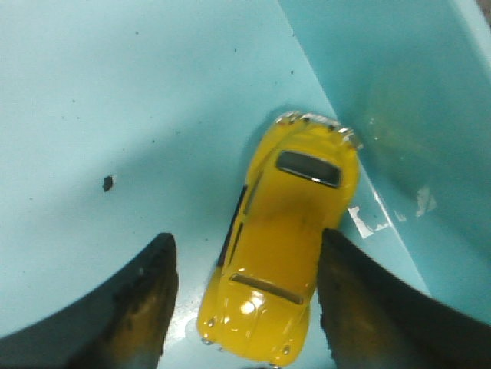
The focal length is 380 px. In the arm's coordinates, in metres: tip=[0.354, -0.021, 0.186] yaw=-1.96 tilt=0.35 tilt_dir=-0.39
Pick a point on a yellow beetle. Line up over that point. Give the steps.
Yellow beetle: at (297, 194)
Spot straight below the gripper: (243, 257)
Offset right in the picture ≈ 0.020 m
Offset up in the picture ≈ 0.025 m
Picture right, in the arm's axes = (cos(yaw), sin(yaw)) = (cos(-1.96), sin(-1.96)) = (-0.379, -0.925)
Picture up, in the arm's axes = (-sin(yaw), cos(yaw)) = (0.925, -0.379)
Move = offset right × picture right + offset up × picture up = 0.020 × (-0.379, -0.925) + 0.025 × (0.925, -0.379) = (0.016, -0.028) m
New position = tip + move = (0.354, -0.021) + (0.016, -0.028) = (0.370, -0.049) m
Length of the move = √(0.016² + (-0.028)²) = 0.032 m
Lined up already (within 0.02 m)? 0.032 ≥ 0.02, so no
